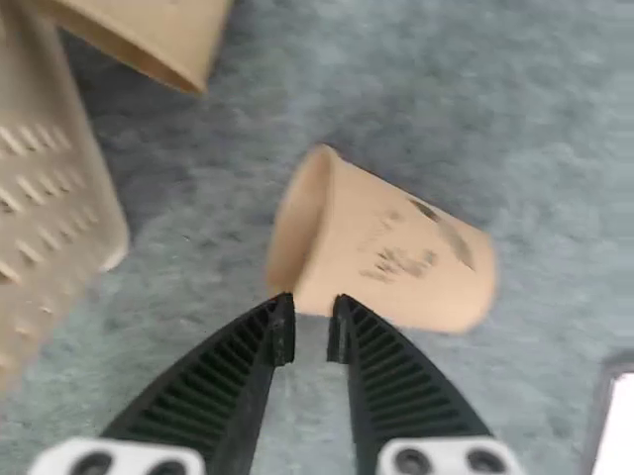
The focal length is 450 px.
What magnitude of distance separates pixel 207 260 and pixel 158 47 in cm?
11.7

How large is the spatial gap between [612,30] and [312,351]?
227mm

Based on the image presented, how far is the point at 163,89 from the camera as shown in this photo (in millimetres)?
214

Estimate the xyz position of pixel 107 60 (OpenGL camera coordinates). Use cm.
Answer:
(-9.5, 8.0, -21.0)

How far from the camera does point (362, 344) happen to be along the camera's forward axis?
0.111 meters

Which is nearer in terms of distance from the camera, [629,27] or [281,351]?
[281,351]

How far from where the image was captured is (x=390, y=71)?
0.218m

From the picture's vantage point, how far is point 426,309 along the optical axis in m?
0.190

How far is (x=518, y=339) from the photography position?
0.856 ft

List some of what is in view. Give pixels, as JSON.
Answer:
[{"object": "cup", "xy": [385, 251]}]

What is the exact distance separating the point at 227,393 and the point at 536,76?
0.706 feet

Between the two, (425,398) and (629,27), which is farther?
(629,27)

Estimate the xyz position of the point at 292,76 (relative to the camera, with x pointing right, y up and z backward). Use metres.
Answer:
(-0.009, 0.075, -0.215)

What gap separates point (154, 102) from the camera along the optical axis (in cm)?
21.4

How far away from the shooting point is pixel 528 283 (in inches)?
9.93

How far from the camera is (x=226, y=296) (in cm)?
24.0

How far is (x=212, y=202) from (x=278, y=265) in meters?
0.046
